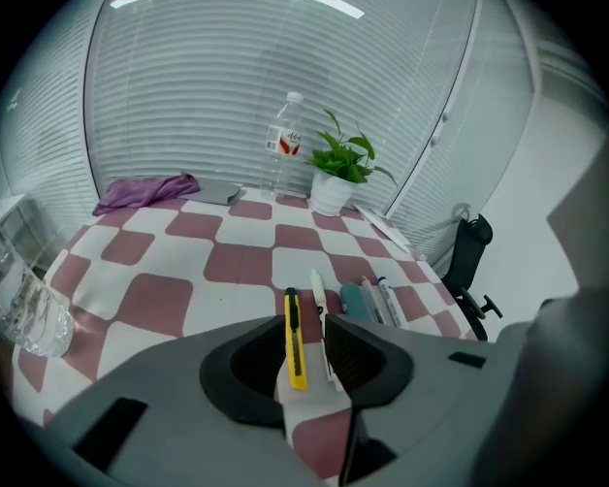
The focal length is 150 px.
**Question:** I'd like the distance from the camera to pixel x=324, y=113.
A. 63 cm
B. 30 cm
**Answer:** B

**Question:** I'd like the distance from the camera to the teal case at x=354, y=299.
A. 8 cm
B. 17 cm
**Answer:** B

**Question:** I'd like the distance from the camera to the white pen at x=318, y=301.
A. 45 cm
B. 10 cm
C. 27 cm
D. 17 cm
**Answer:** D

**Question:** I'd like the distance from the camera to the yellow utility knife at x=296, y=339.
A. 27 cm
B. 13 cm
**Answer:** B

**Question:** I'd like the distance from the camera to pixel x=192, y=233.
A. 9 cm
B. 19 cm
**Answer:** B

